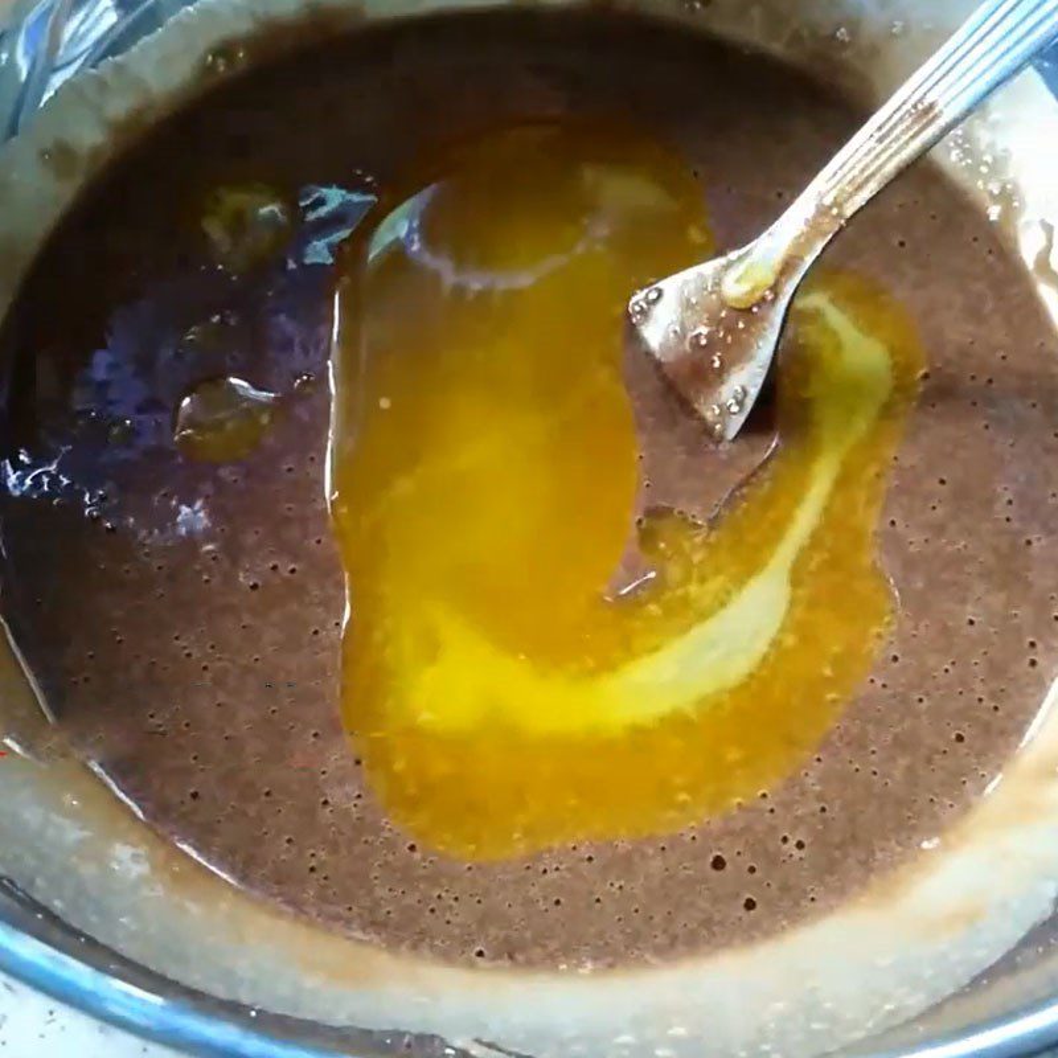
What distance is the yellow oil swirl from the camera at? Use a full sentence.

Relative to the camera, the yellow oil swirl sits at a depth of 0.347 meters.

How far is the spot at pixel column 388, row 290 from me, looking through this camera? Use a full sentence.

The spot at pixel column 388, row 290 appears at a camera distance of 0.358 meters.

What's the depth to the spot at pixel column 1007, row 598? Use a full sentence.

The spot at pixel column 1007, row 598 sits 0.349 meters from the camera.

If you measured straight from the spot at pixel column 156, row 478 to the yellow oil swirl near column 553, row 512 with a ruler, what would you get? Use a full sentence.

A straight line from the spot at pixel column 156, row 478 to the yellow oil swirl near column 553, row 512 would be 0.065 meters long.

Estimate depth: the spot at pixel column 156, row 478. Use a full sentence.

From where the picture was taken, the spot at pixel column 156, row 478 is about 0.347 meters away.

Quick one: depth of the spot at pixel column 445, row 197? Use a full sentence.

The distance from the camera to the spot at pixel column 445, row 197 is 0.364 meters.

